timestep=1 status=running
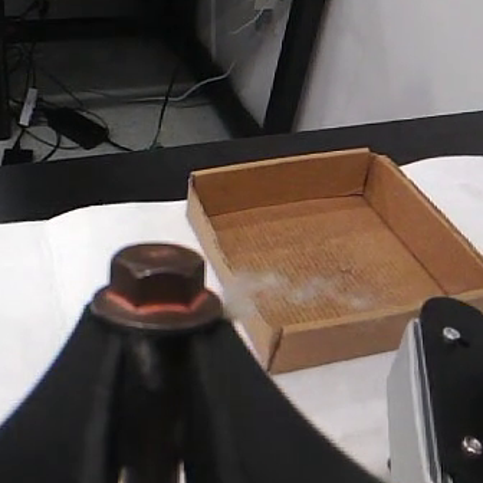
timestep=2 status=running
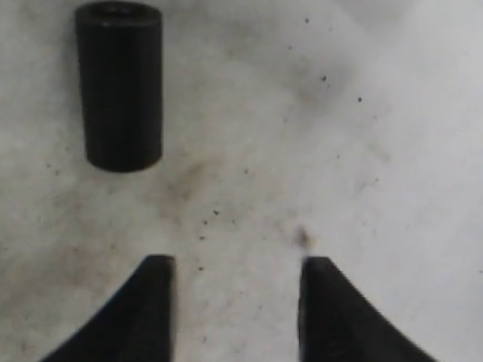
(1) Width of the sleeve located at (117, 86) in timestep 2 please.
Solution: Somewhere near 0.017 meters.
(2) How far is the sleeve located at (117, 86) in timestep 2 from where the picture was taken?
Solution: The sleeve located at (117, 86) in timestep 2 sits about 0.111 meters away.
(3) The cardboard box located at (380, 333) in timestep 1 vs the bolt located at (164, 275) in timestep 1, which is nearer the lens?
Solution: The bolt is closest.
